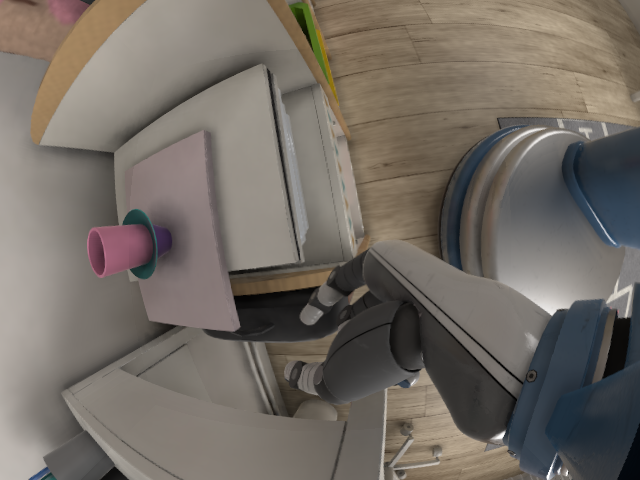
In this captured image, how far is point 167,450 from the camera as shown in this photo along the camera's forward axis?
140 mm

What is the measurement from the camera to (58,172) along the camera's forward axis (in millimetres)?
249

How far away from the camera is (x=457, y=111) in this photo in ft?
2.03

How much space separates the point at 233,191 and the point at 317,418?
0.89 metres

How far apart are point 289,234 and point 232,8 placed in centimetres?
25.8

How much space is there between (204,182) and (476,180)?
1.731 ft

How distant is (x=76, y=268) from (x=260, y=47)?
18.77 inches

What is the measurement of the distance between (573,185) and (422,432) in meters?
1.09

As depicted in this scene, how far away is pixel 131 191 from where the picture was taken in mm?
304

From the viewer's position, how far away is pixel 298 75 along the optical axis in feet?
1.05

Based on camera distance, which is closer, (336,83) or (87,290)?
(87,290)

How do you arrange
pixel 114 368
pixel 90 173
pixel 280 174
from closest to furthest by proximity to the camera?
1. pixel 280 174
2. pixel 114 368
3. pixel 90 173

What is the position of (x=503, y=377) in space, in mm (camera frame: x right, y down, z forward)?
(54, 40, 49)

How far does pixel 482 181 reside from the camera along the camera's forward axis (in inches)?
17.30

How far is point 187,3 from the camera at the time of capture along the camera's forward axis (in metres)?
0.13

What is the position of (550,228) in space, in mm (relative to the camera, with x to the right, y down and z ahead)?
(481, -24, 347)

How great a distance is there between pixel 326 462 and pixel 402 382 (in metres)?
0.09

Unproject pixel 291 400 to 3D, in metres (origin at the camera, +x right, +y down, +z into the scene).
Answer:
(-0.125, 0.704, 0.904)

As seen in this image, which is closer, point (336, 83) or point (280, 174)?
point (280, 174)

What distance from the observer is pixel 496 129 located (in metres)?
0.59

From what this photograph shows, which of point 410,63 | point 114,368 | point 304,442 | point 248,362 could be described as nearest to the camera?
point 304,442

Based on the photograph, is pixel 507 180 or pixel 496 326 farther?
pixel 507 180

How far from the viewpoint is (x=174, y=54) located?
19.4cm
